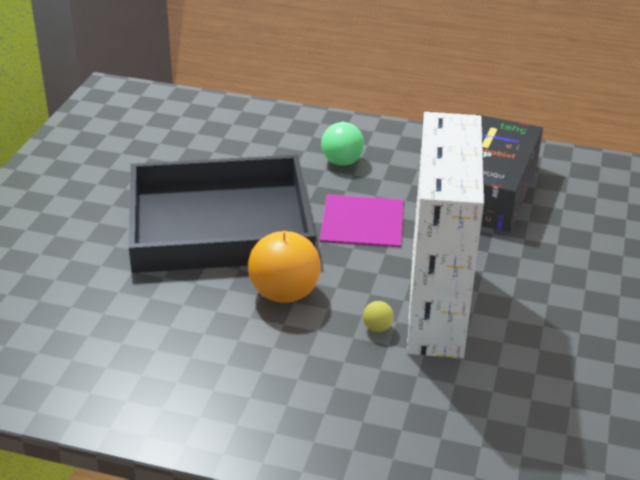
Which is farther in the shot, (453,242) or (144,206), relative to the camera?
(144,206)

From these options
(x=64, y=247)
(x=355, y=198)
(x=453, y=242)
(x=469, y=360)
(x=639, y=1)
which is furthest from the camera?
(x=639, y=1)

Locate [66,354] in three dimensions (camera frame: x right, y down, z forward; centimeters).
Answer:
(-26.8, 12.1, 113.8)

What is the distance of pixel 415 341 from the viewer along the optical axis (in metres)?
1.13

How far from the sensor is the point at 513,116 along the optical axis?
3.22m

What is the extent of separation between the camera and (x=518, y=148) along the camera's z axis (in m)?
1.37

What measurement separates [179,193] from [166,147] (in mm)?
120

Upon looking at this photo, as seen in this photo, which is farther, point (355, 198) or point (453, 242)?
point (355, 198)

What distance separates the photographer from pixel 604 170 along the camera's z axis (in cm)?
144.5

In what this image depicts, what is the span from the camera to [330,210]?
1.35 metres

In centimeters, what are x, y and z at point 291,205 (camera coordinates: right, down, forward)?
(-3.6, -4.4, 136.2)

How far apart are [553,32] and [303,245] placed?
2728 mm

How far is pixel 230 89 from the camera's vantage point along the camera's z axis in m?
3.33

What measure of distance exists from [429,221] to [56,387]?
1.359 feet

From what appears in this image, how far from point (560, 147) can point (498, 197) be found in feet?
0.77

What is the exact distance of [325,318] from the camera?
3.908ft

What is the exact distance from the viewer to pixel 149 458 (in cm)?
102.3

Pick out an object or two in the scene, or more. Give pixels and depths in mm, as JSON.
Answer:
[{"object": "box", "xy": [446, 234], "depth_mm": 1049}]
